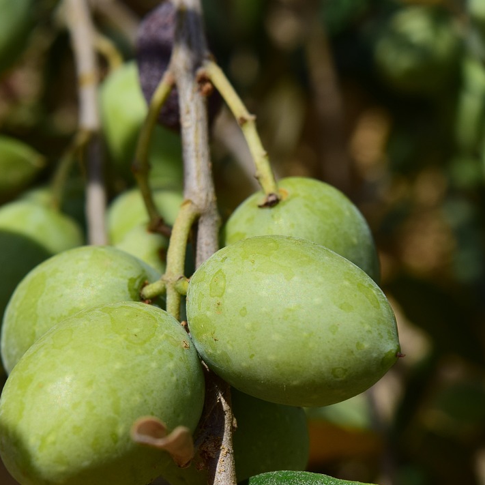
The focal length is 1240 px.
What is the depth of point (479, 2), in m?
0.212
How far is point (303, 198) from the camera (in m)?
0.155
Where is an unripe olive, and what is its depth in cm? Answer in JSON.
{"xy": [290, 321], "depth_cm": 13.3}
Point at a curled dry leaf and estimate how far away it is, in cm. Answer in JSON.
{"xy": [164, 438], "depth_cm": 12.3}
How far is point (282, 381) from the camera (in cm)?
13.3
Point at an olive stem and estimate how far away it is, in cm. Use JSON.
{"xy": [142, 153], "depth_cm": 16.8}
